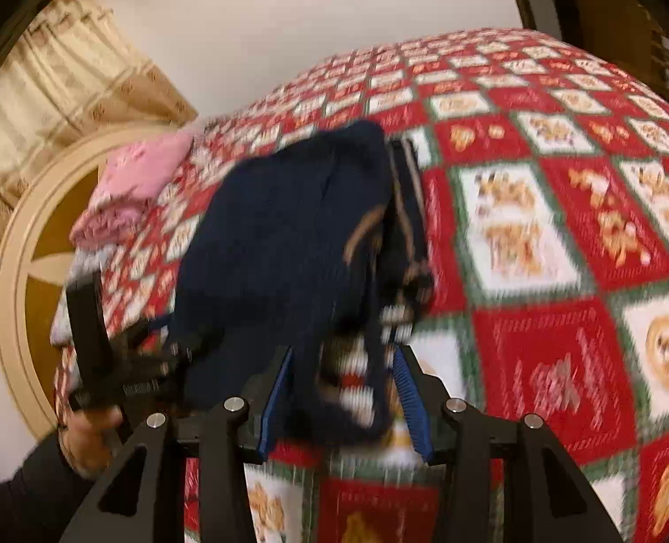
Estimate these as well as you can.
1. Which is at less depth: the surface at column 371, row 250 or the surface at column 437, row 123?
the surface at column 371, row 250
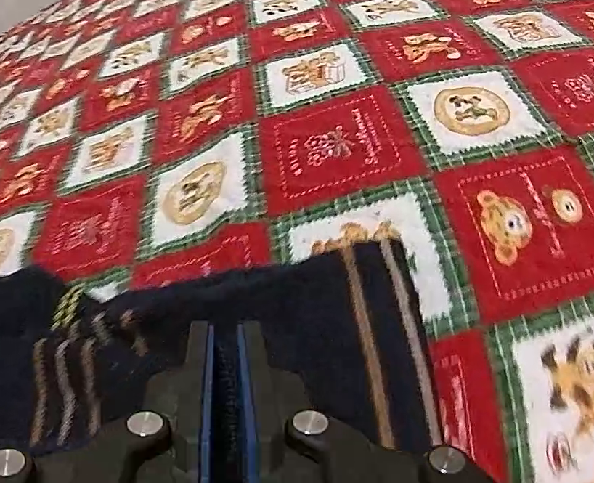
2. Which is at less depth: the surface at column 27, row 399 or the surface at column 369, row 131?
the surface at column 27, row 399
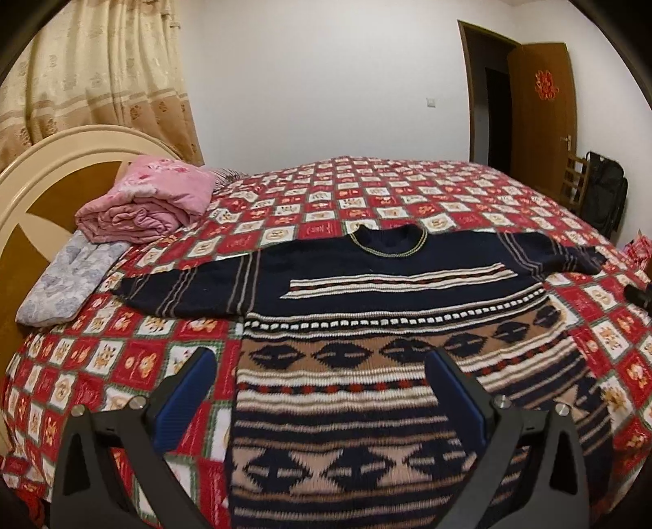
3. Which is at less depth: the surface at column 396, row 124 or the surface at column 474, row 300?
the surface at column 474, row 300
